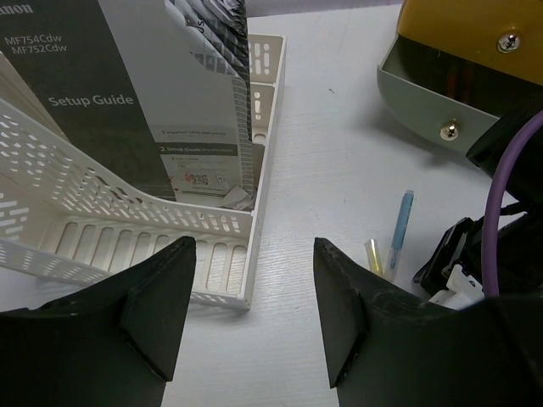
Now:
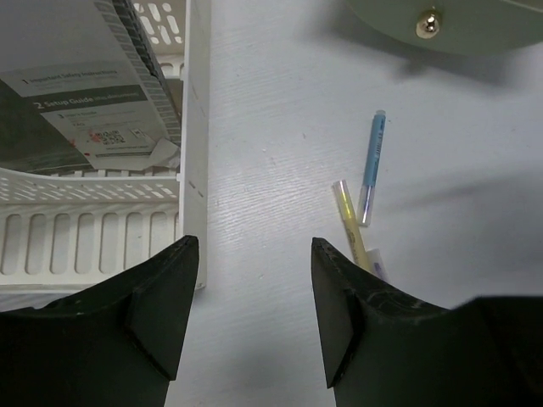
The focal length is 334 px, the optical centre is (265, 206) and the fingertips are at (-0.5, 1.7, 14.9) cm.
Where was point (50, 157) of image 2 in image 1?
[149, 187]
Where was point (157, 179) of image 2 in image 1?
[235, 212]
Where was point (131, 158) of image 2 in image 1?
[208, 197]
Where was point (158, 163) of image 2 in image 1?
[227, 204]
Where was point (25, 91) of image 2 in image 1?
[159, 138]
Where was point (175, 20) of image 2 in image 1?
[260, 104]
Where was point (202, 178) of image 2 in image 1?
[262, 220]
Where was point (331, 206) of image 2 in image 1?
[362, 259]
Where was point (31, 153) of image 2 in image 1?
[137, 182]
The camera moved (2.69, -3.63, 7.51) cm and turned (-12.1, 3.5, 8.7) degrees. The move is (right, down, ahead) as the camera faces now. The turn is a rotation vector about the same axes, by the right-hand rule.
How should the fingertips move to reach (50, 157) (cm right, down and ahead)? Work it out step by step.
Same point in image 1: (149, 187)
Lens distortion: small
Without the rotation = (149, 187) rotated by (12.1, -3.5, -8.7) degrees = (115, 134)
Shift in x = 115 - 50 = 65 px
Pixels from centre = 115 - 265 = -150 px
Depth = (focal length · move right - pixels from centre · move ahead) / shift = (334 · 2.69 - (-150) · 7.51) / 65 = (898.46 - (-1126.5)) / 65 = 2024.96 / 65 = 31.2 cm
Right of the camera ≈ -20.3 cm
Down from the camera ≈ -4.7 cm
From the fingertips = (right, down, depth) - fingertips = (-20.3, -4.7, 31.2) - (-0.5, 1.7, 14.9) = (-19.8, -6.4, 16.3) cm
Is that point where the fingertips would close? no
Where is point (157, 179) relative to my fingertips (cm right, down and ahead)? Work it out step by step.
Same point in image 1: (235, 212)
Lens distortion: small
Without the rotation = (235, 212) rotated by (12.1, -3.5, -8.7) degrees = (209, 147)
Shift in x = 209 - 157 = 52 px
Pixels from centre = 209 - 265 = -56 px
Depth = (focal length · move right - pixels from centre · move ahead) / shift = (334 · 2.69 - (-56) · 7.51) / 52 = (898.46 - (-420.56)) / 52 = 1319.02 / 52 = 25.4 cm
Right of the camera = (x - centre x) · depth / focal length = (157 - 265) · 25.4 / 334 = -8.2 cm
Down from the camera = (y - centre y) · depth / focal length = (179 - 206) · 25.4 / 334 = -2.1 cm
From the fingertips = (right, down, depth) - fingertips = (-8.2, -2.1, 25.4) - (-0.5, 1.7, 14.9) = (-7.7, -3.8, 10.5) cm
Is that point where the fingertips would close? no
